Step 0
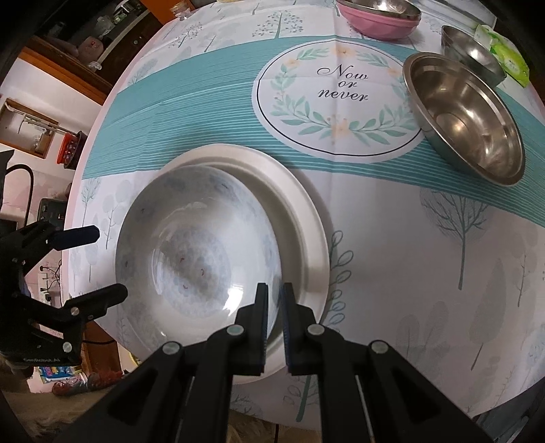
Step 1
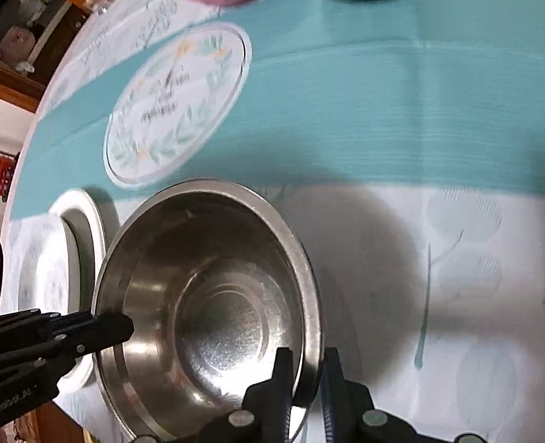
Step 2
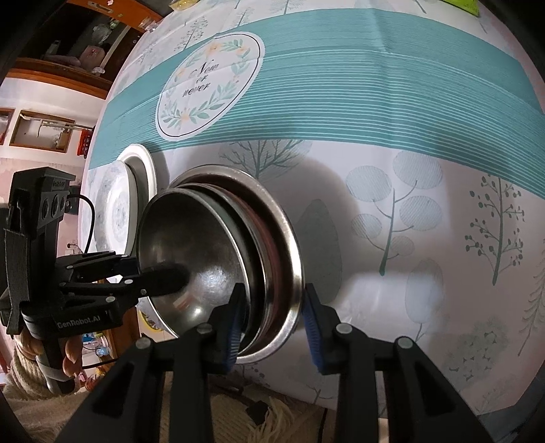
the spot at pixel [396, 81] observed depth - 128 mm
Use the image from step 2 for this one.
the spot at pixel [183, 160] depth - 229 mm
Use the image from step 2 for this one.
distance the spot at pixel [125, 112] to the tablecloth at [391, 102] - 511 mm
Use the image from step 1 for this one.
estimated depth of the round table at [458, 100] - 168 mm
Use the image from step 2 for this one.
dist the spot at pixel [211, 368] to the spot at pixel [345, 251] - 127 mm
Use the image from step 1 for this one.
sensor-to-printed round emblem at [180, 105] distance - 282 mm
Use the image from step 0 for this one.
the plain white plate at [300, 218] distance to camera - 151 mm
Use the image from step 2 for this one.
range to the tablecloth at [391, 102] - 134 mm
